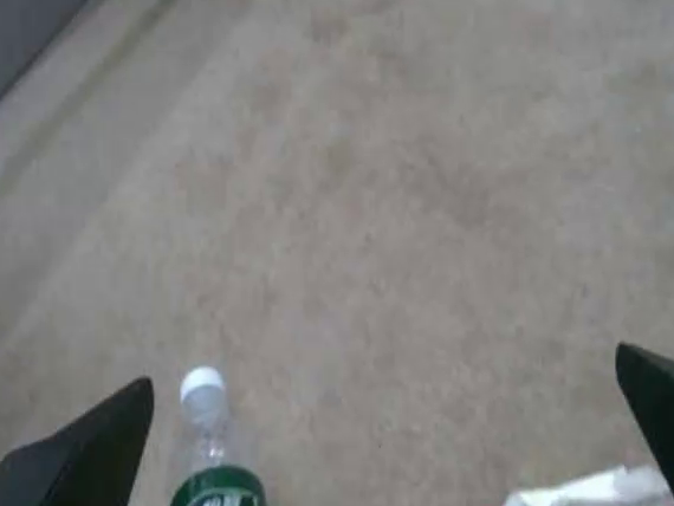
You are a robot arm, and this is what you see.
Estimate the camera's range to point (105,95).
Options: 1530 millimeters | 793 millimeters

793 millimeters

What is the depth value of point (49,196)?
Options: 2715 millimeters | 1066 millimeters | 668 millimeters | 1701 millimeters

668 millimeters

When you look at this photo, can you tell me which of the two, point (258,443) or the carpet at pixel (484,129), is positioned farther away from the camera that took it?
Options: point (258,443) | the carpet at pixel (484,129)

the carpet at pixel (484,129)

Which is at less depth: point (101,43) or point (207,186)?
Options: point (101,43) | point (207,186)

point (207,186)

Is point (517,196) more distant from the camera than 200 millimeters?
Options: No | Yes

Yes

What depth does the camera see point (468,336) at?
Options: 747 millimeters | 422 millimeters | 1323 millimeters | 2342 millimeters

422 millimeters

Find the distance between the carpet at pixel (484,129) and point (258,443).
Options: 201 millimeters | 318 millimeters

318 millimeters

